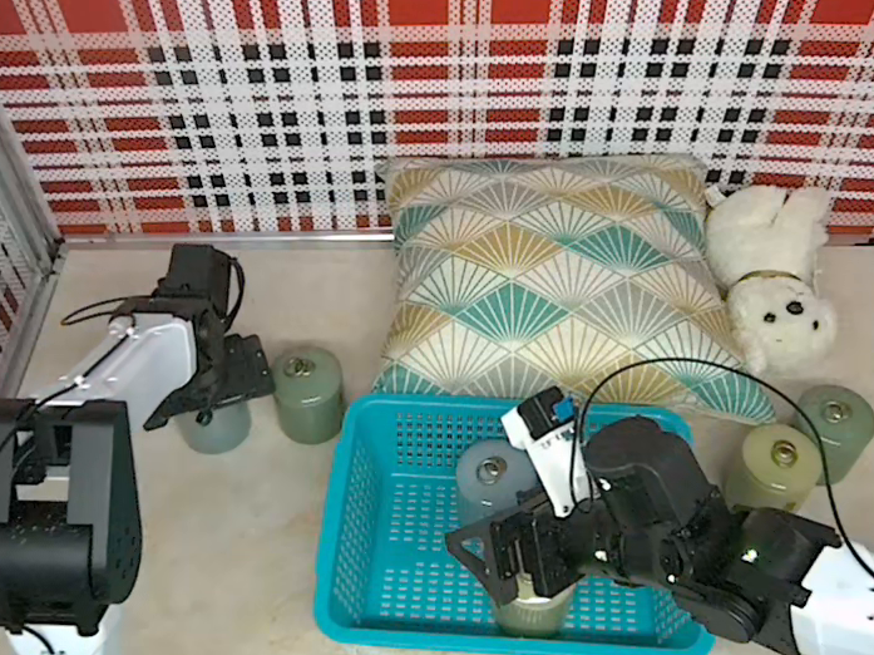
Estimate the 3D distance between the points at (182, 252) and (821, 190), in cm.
84.6
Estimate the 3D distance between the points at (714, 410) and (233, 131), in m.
0.676
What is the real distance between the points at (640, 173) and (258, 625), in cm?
67.4
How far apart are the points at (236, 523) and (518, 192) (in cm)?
48.4
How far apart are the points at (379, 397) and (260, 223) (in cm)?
43.8
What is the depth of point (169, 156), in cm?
119.8
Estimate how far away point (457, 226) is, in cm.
102.7
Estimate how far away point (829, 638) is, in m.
0.536
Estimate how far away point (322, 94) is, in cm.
112.3
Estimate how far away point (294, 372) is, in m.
0.982
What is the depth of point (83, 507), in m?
0.550
